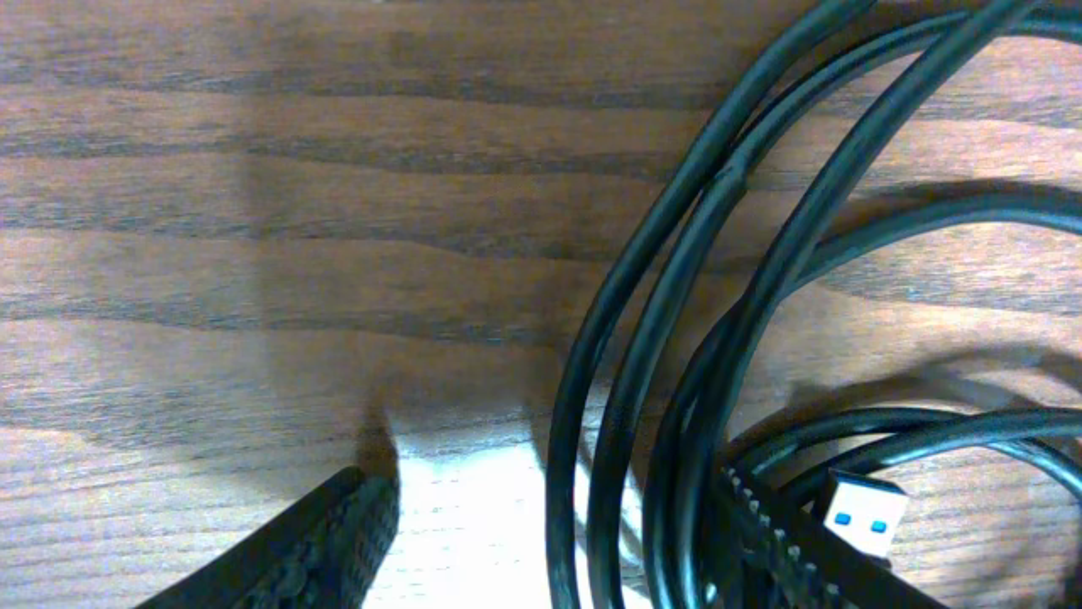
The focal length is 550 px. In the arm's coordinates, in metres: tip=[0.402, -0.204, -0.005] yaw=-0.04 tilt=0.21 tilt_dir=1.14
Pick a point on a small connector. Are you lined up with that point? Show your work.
Small connector: at (863, 504)
Where the gripper would land: (539, 499)
Offset right in the image: about 0.055 m
Offset up in the image: about 0.000 m
Image right, in the arm's axes = (cos(yaw), sin(yaw)) = (cos(-0.04), sin(-0.04)) = (0.999, -0.040)
Image up, in the arm's axes = (-sin(yaw), cos(yaw)) = (0.040, 0.999)
Move = offset right * image right + offset up * image up = 0.055 * (0.999, -0.040) + 0.000 * (0.040, 0.999) = (0.055, -0.002) m
Target = tip + move = (0.402, -0.204) + (0.055, -0.002) = (0.457, -0.206) m
Distance to move = sqrt(0.055^2 + (-0.002)^2) = 0.055 m
Lined up (within 0.02 m)? 0.055 >= 0.02, so no
